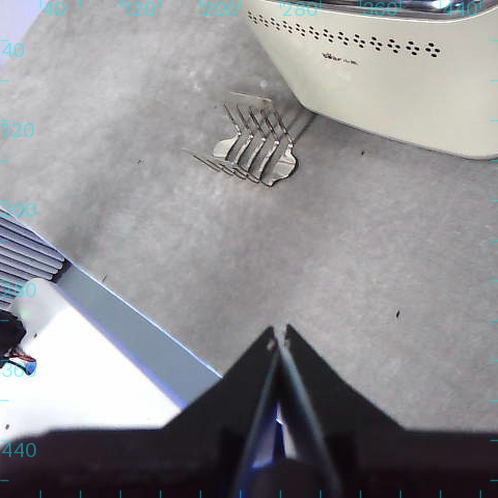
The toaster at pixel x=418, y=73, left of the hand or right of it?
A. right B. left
A.
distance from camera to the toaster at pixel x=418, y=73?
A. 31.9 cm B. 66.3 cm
A.
